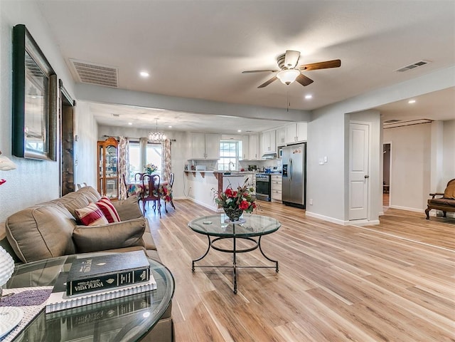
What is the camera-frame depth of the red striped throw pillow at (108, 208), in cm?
214.6
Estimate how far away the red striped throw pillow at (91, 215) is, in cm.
173.8
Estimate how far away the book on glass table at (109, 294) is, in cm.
84.5
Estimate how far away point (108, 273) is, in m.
0.900
